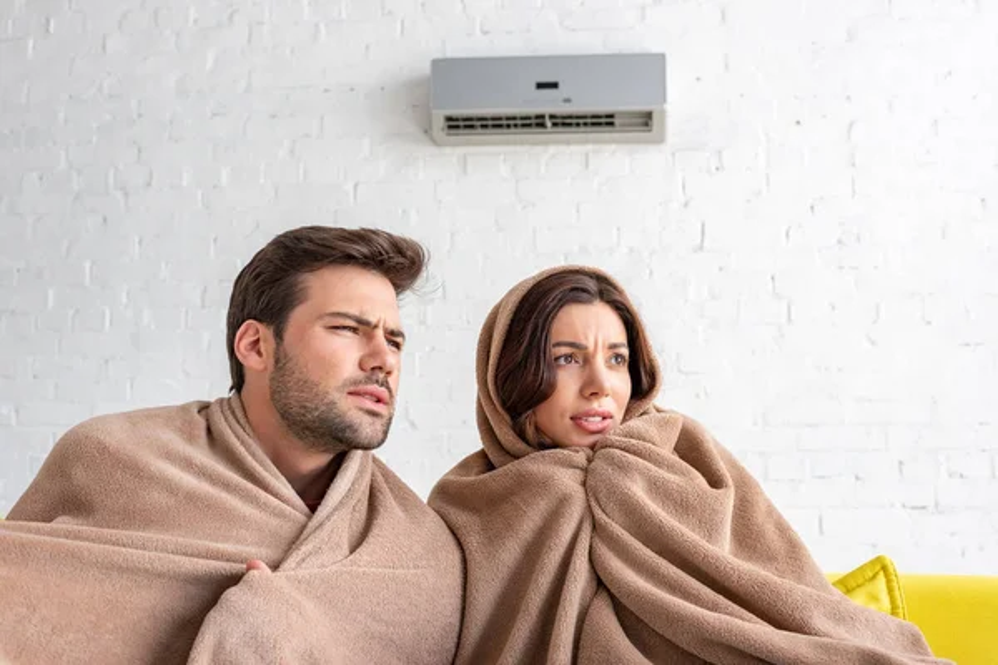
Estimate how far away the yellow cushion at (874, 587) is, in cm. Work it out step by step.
Opposite edges: (831, 582), (906, 610)
True size ≈ 14.1 cm
Size in pixels = √((906 − 831)² + (610 − 582)²) = 80 px
Focal length ≈ 1160 px
Distance = focal length × true size ÷ size in pixels = 1160 × 14.1 ÷ 80 = 204.4 cm
